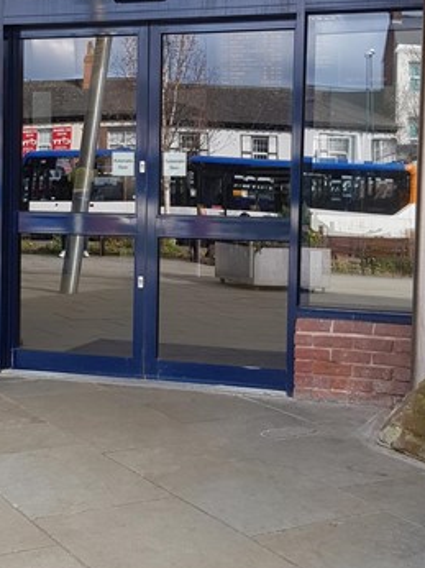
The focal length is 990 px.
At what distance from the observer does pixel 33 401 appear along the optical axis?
245 inches

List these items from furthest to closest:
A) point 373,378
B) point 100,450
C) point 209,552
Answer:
point 373,378 > point 100,450 > point 209,552

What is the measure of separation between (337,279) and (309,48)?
1496 millimetres

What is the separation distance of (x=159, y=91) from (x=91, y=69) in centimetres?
56

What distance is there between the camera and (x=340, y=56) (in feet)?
20.9

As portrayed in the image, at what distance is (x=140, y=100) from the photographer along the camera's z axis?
6.75m

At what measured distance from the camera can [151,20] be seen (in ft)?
21.8

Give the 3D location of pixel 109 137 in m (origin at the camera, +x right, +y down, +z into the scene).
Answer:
(-0.72, -1.02, 6.87)

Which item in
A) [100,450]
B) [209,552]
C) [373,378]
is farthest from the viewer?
[373,378]

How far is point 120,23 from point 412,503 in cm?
385

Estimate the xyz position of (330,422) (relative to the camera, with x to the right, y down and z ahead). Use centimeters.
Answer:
(69, 81, 591)

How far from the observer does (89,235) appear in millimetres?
6939

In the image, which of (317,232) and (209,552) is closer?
(209,552)

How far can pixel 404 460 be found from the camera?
16.9 ft

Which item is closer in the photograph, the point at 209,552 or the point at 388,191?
the point at 209,552

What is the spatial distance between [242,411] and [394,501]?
1738 mm

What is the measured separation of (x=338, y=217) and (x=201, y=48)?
1475mm

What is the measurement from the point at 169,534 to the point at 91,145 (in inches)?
140

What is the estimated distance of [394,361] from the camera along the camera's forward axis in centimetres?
624

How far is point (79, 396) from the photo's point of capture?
6.39 meters

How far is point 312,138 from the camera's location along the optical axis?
6.44m

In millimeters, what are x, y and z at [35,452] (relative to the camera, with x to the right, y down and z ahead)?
(-916, 867, 5119)

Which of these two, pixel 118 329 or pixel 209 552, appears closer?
pixel 209 552
